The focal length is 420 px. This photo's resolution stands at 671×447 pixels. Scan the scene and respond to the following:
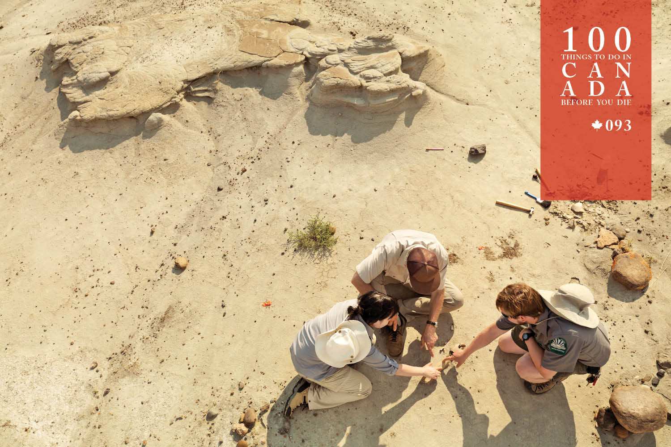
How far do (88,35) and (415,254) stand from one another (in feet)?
22.8

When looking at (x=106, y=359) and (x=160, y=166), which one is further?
(x=160, y=166)

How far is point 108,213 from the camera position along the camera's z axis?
590cm

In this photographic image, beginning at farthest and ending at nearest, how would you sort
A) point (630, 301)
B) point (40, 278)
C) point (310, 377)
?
point (40, 278) > point (630, 301) > point (310, 377)

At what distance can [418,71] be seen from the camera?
6.62 meters

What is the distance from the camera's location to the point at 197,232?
18.4ft

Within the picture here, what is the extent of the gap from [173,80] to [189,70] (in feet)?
1.02

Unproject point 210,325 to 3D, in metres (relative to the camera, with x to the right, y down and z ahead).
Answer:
(-1.47, 1.19, 4.86)

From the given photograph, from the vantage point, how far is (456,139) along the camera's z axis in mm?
6043

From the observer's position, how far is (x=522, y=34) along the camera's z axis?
285 inches

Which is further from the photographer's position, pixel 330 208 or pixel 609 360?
pixel 330 208

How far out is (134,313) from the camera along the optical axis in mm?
5066

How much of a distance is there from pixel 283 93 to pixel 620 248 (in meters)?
5.08

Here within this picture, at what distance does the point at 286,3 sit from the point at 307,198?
400 centimetres

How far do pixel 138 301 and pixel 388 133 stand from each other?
13.4 ft

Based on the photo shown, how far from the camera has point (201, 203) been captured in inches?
231

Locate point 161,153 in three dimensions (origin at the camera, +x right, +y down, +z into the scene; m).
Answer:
(-2.64, -1.07, 6.31)

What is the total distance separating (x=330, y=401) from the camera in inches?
158

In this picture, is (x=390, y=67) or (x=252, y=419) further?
(x=390, y=67)

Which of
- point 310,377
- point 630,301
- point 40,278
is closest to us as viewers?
point 310,377

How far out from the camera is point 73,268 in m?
5.49

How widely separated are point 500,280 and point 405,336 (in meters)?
1.34

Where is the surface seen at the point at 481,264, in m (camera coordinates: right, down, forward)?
(1.75, 0.49, 4.99)
